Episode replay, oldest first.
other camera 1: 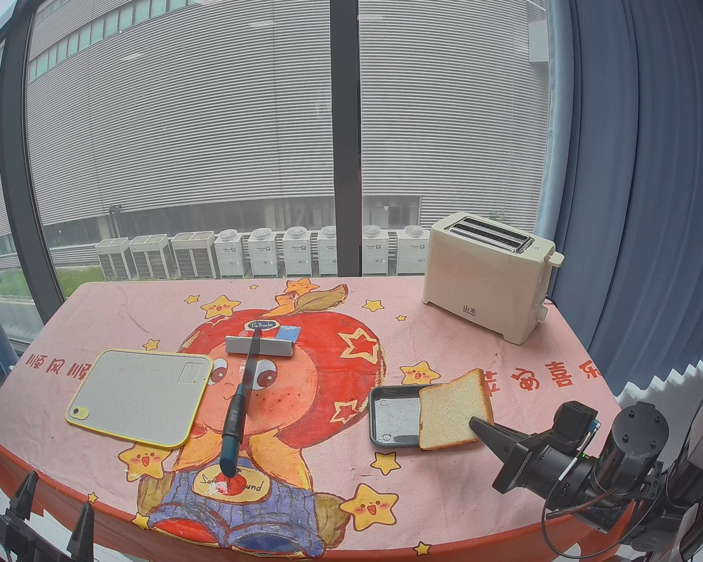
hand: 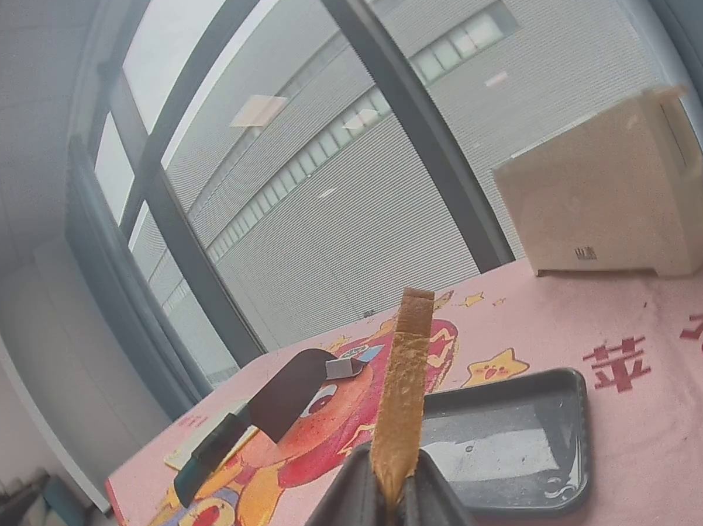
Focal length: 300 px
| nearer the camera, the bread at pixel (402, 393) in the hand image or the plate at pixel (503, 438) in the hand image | the bread |
